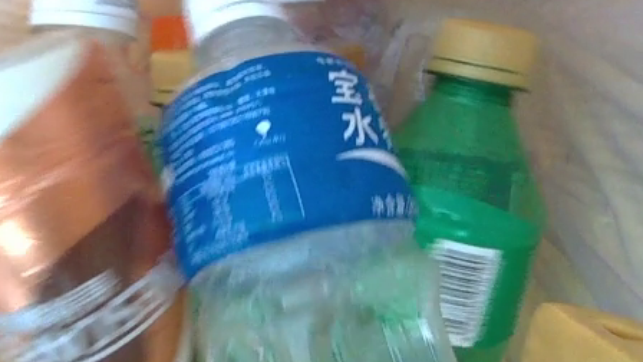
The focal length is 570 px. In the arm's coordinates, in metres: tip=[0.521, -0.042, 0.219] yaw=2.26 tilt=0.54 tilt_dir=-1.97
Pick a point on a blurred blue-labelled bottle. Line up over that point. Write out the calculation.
Blurred blue-labelled bottle: pixel (273, 157)
Where the gripper would land: (276, 288)
Offset right in the picture ≈ -0.003 m
Offset up in the picture ≈ 0.027 m
Picture right, in the arm's axes = (cos(yaw), sin(yaw)) = (cos(2.26), sin(2.26)) = (-0.636, 0.772)
Picture up, in the arm's axes = (-sin(yaw), cos(yaw)) = (-0.772, -0.636)
Move = offset right · picture right + offset up · picture up = -0.003 · (-0.636, 0.772) + 0.027 · (-0.772, -0.636) = (-0.019, -0.019) m
Goal = tip + move = (0.521, -0.042) + (-0.019, -0.019) = (0.502, -0.061) m
Distance to move = √((-0.019)² + (-0.019)²) = 0.027 m
Already lined up (within 0.02 m)? 0.027 ≥ 0.02, so no
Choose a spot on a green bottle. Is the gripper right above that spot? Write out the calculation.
Green bottle: pixel (474, 214)
Where the gripper would land: (276, 288)
Offset right in the picture ≈ 0.045 m
Offset up in the picture ≈ 0.008 m
Picture right, in the arm's axes = (cos(yaw), sin(yaw)) = (cos(2.26), sin(2.26)) = (-0.636, 0.772)
Picture up, in the arm's axes = (-sin(yaw), cos(yaw)) = (-0.772, -0.636)
Move = offset right · picture right + offset up · picture up = 0.045 · (-0.636, 0.772) + 0.008 · (-0.772, -0.636) = (-0.035, 0.030) m
Goal = tip + move = (0.521, -0.042) + (-0.035, 0.030) = (0.486, -0.012) m
Distance to move = √((-0.035)² + 0.030²) = 0.046 m
Lined up (within 0.02 m)? 0.046 ≥ 0.02, so no
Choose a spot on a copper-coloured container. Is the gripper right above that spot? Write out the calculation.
Copper-coloured container: pixel (43, 243)
Where the gripper would land: (276, 288)
Offset right in the picture ≈ -0.050 m
Offset up in the picture ≈ 0.008 m
Picture right, in the arm's axes = (cos(yaw), sin(yaw)) = (cos(2.26), sin(2.26)) = (-0.636, 0.772)
Picture up, in the arm's axes = (-sin(yaw), cos(yaw)) = (-0.772, -0.636)
Move = offset right · picture right + offset up · picture up = -0.050 · (-0.636, 0.772) + 0.008 · (-0.772, -0.636) = (0.026, -0.044) m
Goal = tip + move = (0.521, -0.042) + (0.026, -0.044) = (0.547, -0.086) m
Distance to move = √(0.026² + (-0.044)²) = 0.051 m
Lined up (within 0.02 m)? 0.051 ≥ 0.02, so no
